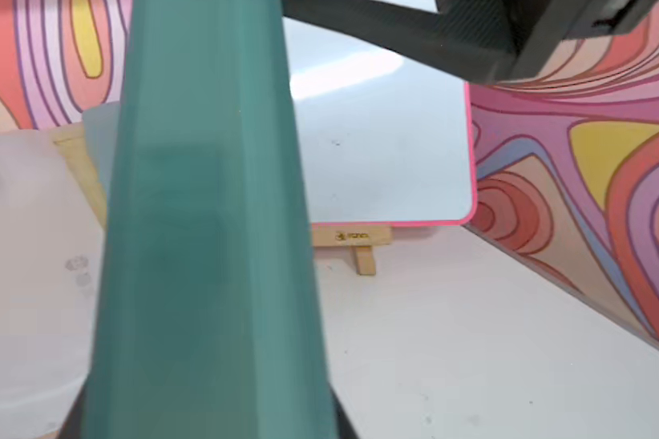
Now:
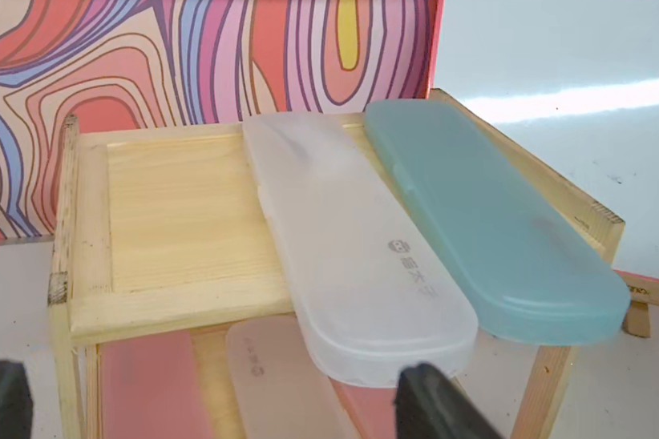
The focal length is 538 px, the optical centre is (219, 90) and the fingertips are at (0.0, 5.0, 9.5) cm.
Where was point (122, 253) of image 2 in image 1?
out of view
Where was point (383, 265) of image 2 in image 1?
[59, 289]
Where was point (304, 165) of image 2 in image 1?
out of view
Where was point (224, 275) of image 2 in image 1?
out of view
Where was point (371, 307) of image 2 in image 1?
[36, 345]
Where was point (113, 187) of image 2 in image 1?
out of view
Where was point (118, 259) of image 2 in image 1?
out of view
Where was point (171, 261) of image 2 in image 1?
out of view
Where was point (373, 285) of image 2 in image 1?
[40, 317]
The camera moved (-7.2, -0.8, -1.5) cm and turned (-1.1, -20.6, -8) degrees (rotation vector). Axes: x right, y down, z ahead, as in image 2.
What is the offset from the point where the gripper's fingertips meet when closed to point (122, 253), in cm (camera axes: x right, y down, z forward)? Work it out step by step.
Match in image 1: out of view, so can't triangulate
Depth by eye ≈ 29.1 cm
Right of the camera ≈ -5.3 cm
Down from the camera ≈ 8.3 cm
Offset = (right, down, depth) - fingertips = (-5.3, 8.3, 29.1) - (0.0, 5.0, 9.5) = (-5.3, 3.3, 19.6) cm
If I closed now, would that point be between the fingertips? no
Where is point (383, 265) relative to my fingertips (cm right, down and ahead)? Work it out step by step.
Match in image 1: (59, 289)
Lens distortion: small
Without the rotation = (59, 289) rotated by (1.1, 20.6, 8) degrees = (233, 259)
Shift in x = 233 - 383 = -150 px
Pixels from centre = 233 - 219 = 14 px
Depth = (focal length * move right - pixels from centre * move ahead) / shift = (538 * (-7.2) - 14 * (-1.5)) / (-150) = (-3873.6 - (-21)) / (-150) = -3852.6 / (-150) = 25.7 cm
Right of the camera ≈ 7.8 cm
Down from the camera ≈ 7.9 cm
Offset = (right, down, depth) - fingertips = (7.8, 7.9, 25.7) - (0.0, 5.0, 9.5) = (7.8, 2.9, 16.2) cm
If I closed now, would that point be between the fingertips? no
